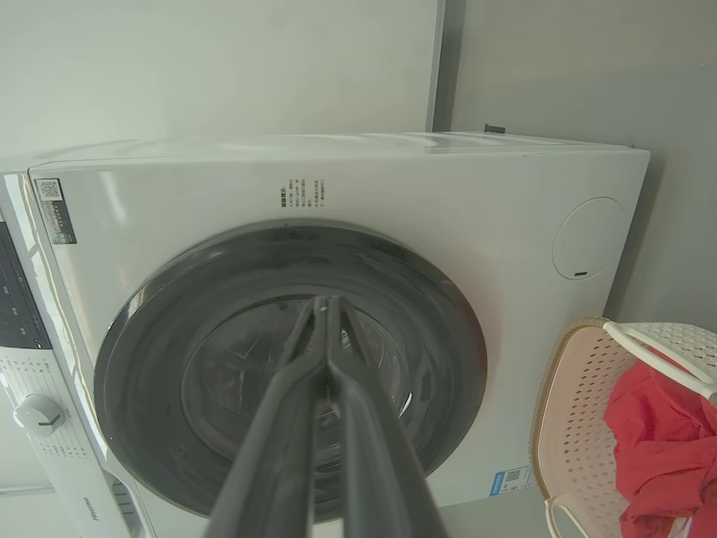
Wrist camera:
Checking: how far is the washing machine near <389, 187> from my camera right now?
419 mm
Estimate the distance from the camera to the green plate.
I can't find the green plate in this picture.
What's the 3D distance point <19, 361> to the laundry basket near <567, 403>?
714 mm
